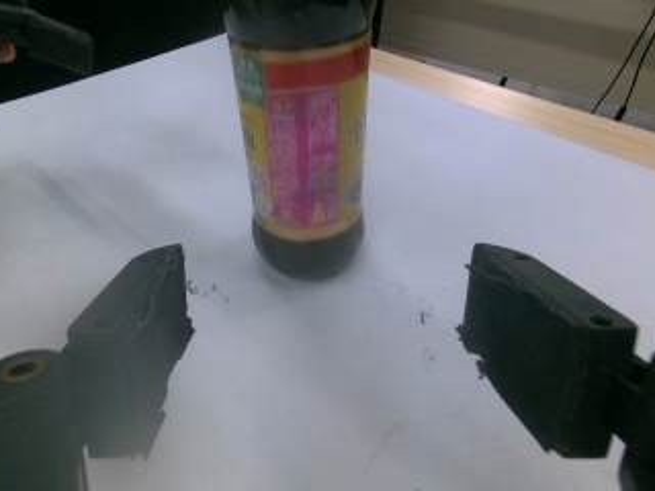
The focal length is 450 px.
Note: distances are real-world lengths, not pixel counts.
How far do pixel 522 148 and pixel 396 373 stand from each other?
9.26 inches

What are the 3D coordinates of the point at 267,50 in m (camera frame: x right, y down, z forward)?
(-0.023, -0.074, 0.168)

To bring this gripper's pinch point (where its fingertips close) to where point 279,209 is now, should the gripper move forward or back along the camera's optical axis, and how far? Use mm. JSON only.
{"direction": "forward", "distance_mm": 108}

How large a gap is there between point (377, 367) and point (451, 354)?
0.121 feet

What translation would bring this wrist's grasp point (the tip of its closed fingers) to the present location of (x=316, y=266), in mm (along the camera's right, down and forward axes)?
(-5, 5, 131)

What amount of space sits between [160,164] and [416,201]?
20.3 cm

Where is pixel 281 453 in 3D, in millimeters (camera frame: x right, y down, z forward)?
(-19, 87, 185)

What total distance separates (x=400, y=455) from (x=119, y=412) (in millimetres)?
148

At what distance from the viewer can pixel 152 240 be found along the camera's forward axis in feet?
0.926

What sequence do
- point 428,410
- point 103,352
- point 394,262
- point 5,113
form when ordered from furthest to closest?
point 5,113 > point 394,262 > point 428,410 > point 103,352

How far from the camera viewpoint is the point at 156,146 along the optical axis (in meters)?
0.373

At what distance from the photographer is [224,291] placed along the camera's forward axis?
0.823 feet

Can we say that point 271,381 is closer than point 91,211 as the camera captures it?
Yes

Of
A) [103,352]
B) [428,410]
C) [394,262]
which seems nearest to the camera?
[103,352]

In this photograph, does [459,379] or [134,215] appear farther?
[134,215]

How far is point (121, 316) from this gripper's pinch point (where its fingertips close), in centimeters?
5.5

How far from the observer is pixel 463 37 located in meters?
1.507

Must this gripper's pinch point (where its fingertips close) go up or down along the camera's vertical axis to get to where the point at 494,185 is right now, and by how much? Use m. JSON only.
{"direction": "up", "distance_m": 0.049}

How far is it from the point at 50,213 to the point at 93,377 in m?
0.295

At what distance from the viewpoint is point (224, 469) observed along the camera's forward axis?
0.588 feet

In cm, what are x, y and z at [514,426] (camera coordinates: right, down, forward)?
(7.9, 7.7, 19.6)

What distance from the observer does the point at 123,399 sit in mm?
66

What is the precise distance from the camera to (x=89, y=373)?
64mm

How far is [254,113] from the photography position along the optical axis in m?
0.190

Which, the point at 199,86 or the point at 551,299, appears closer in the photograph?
the point at 551,299

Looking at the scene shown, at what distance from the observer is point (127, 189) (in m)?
0.325

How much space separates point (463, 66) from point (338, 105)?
1.546 meters
